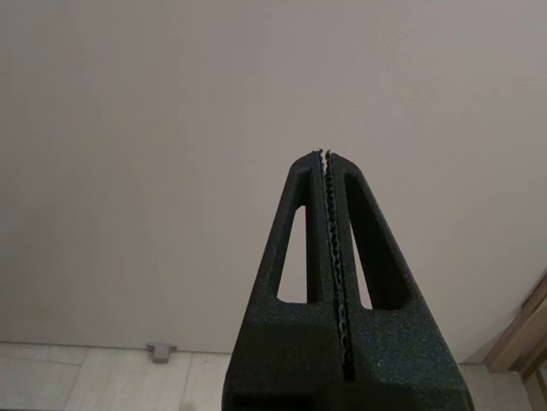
Of the spot at pixel column 475, row 170 and the spot at pixel column 204, row 68, the camera is closer to the spot at pixel column 204, row 68.
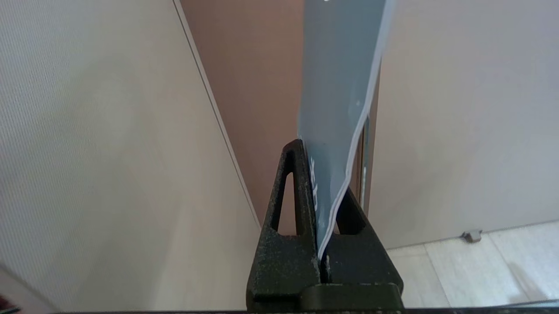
Of the spot at pixel column 459, row 256 and the spot at pixel column 29, row 108, the camera is closer to the spot at pixel column 29, row 108.
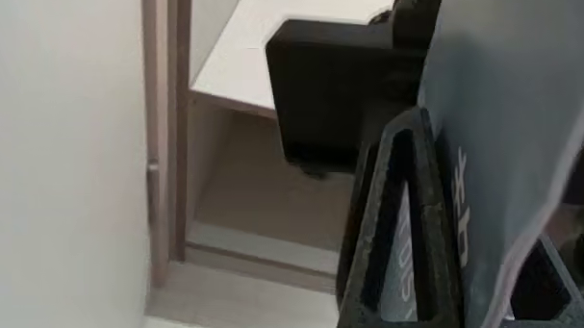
Of the spot at pixel column 77, row 234 and the spot at pixel column 276, row 327, the camera is closer to the spot at pixel column 77, row 234.
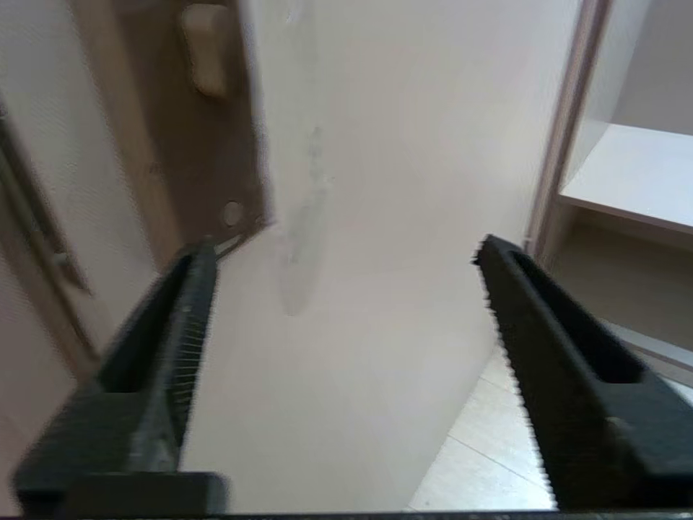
Of the spot at pixel column 1, row 396 and the spot at pixel column 439, row 334, the camera is closer to the spot at pixel column 1, row 396.
